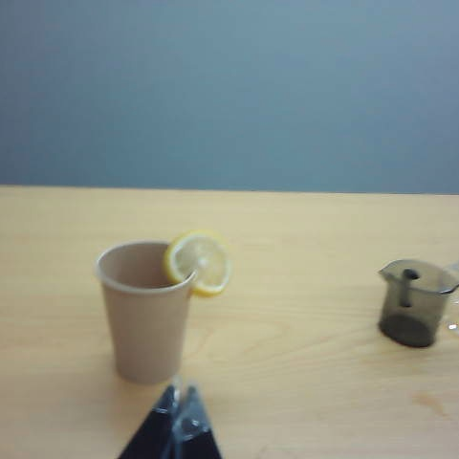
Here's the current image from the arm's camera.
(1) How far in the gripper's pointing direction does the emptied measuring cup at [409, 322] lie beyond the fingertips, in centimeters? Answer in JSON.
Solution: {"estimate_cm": 23.7}
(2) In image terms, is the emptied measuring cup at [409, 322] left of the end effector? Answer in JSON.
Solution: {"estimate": false}
